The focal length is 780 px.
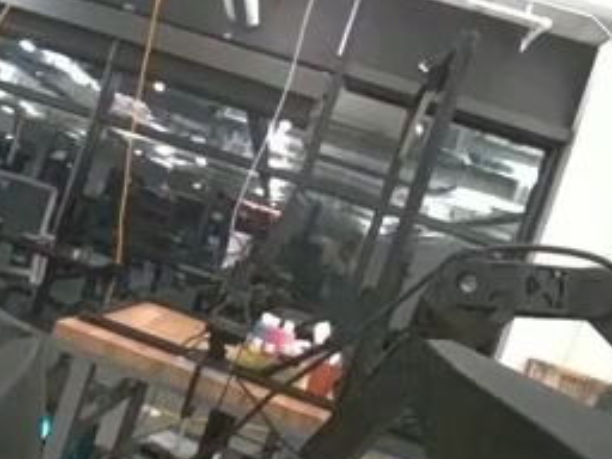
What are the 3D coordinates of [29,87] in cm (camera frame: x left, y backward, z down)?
(176.4, -475.4, -91.4)

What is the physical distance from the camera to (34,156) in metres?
4.71

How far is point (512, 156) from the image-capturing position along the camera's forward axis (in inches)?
192.28

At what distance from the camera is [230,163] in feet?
15.77

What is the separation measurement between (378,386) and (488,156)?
4380mm

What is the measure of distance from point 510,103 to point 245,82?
1588 millimetres

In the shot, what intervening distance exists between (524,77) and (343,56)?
3.577ft

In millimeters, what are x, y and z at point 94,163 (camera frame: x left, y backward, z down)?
(1332, -4739, -415)

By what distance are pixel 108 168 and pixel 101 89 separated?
510mm

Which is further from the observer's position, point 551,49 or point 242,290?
point 551,49

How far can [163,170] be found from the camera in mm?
4761

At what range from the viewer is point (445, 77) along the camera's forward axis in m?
2.41

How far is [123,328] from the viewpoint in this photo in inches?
80.70

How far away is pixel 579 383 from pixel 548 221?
3.011ft

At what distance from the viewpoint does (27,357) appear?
0.300 feet

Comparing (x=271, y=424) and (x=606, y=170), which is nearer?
(x=271, y=424)

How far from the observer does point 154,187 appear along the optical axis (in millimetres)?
4734

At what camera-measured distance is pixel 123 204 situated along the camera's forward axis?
4675mm

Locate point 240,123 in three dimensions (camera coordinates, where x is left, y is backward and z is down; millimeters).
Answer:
(422, -4826, -660)

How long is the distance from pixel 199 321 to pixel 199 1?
114.28 inches
